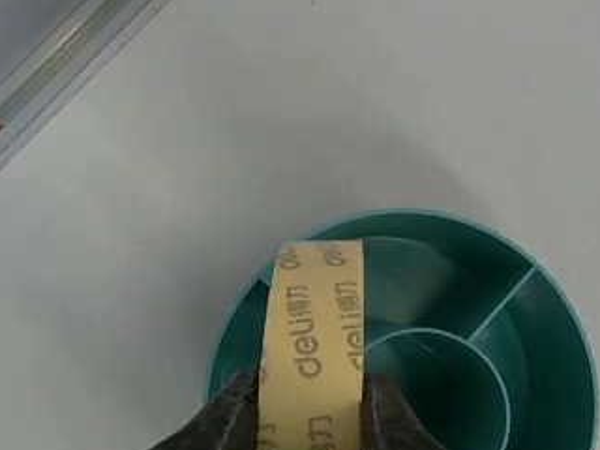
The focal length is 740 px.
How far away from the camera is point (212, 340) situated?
0.36m

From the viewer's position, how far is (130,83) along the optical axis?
37.2cm

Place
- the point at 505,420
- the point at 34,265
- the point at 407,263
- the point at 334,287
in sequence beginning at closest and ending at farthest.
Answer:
the point at 334,287 < the point at 505,420 < the point at 407,263 < the point at 34,265

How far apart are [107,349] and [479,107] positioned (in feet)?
0.72

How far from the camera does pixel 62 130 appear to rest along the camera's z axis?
36.8 centimetres

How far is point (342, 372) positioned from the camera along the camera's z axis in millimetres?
129

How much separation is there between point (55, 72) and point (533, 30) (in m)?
0.25

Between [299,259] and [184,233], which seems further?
[184,233]

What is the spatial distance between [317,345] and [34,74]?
1.074 feet

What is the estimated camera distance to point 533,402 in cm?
31.0

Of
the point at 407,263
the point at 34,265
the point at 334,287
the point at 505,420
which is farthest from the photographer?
the point at 34,265

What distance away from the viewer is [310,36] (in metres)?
0.38

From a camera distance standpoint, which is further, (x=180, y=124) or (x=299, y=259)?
(x=180, y=124)

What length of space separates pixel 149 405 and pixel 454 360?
0.532 feet

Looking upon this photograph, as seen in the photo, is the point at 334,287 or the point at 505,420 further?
the point at 505,420

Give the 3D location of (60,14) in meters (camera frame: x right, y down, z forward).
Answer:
(-0.124, -0.109, 0.404)

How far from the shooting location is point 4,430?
0.35 m

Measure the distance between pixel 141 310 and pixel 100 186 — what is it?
6.3cm

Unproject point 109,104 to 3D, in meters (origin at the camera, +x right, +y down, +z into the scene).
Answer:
(-0.092, -0.058, 0.370)

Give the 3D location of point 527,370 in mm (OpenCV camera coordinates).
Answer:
(101, 64, 316)

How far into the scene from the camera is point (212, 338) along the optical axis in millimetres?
359

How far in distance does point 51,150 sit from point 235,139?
88 mm

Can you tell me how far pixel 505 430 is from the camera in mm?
240
